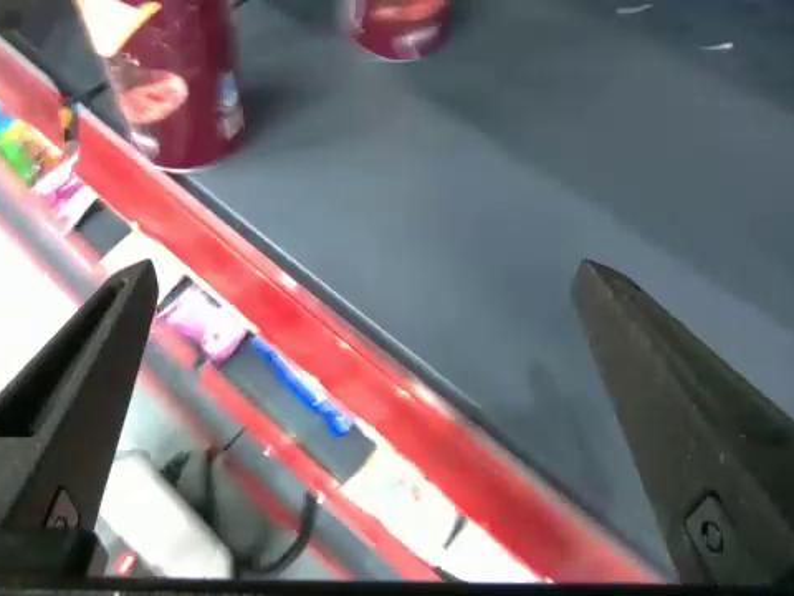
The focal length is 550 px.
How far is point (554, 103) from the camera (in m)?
0.332
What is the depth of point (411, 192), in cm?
29.5
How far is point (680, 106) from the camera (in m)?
0.336
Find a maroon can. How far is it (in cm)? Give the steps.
Position in the image: (397, 27)
Edge pixels: (348, 30), (447, 30)
Apparent size = 447 - 348 = 99 px
True size ≈ 6.2 cm
Distance from the camera = focal length × true size / apparent size = 550 × 6.2 / 99 = 34.4 cm
